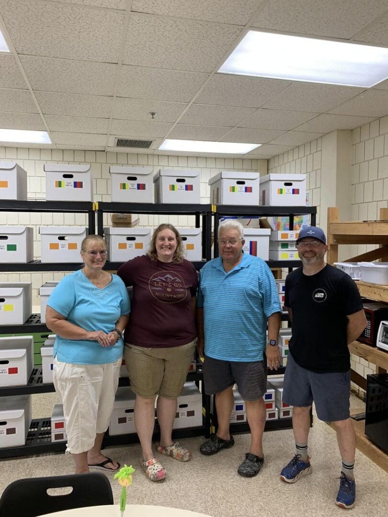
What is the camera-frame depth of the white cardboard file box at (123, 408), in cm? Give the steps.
Edge pixels: (120, 387), (122, 435)
Actual span across the view ~ 37.3 cm
Span in the image = sqrt((122 - 120)**2 + (435 - 387)**2) = 48 px
Focal length ~ 380 px
Depth = focal length * actual span / span in the image = 380 * 37.3 / 48 = 295.3 cm
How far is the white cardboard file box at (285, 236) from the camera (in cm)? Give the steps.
Edge pixels: (270, 236), (298, 236)
Actual span across the view ~ 23.6 cm
Span in the image = 298 - 270 = 28 px
Depth = focal length * actual span / span in the image = 380 * 23.6 / 28 = 320.3 cm
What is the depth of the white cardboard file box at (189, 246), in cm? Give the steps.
Edge pixels: (190, 227), (190, 261)
Actual span across the view ~ 27.3 cm
Span in the image = 261 - 227 = 34 px
Depth = focal length * actual span / span in the image = 380 * 27.3 / 34 = 305.1 cm
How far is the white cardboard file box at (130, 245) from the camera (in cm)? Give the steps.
Edge pixels: (103, 235), (151, 235)
Actual span across the view ~ 36.2 cm
Span in the image = 151 - 103 = 48 px
Depth = focal length * actual span / span in the image = 380 * 36.2 / 48 = 286.6 cm
